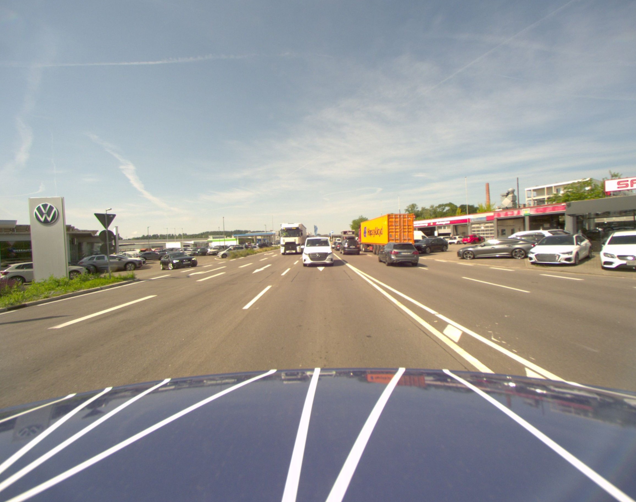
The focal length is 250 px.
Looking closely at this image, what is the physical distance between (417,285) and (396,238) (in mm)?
13184

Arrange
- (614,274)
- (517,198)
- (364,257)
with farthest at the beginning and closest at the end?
(517,198) > (364,257) > (614,274)

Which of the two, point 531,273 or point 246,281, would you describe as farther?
point 531,273

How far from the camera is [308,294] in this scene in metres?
7.96

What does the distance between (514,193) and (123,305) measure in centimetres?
6396

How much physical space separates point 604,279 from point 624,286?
5.65 feet

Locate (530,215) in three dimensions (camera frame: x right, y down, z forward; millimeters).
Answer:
(31359, -5272, 36708)

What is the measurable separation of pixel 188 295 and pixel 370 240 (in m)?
23.6

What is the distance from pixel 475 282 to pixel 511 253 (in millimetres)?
8832

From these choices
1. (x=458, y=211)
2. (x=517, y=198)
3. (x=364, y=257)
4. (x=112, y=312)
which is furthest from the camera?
(x=458, y=211)

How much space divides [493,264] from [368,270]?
8.34 meters

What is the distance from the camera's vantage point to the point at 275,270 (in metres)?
15.0

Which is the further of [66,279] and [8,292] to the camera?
[66,279]

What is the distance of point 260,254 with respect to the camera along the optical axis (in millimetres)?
33900

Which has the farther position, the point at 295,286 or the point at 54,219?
the point at 54,219

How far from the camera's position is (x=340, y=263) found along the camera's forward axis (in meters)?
18.4

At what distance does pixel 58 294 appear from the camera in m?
9.07

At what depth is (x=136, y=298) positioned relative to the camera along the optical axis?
8.74 metres

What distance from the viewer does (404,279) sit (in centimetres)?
1072

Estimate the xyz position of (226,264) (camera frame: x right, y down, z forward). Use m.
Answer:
(-7.93, 1.11, 21.64)

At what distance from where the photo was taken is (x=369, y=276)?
11.4 m

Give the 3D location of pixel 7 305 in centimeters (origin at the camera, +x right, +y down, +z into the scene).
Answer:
(-909, 158, 737)

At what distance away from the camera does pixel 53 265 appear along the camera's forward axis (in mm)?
10822
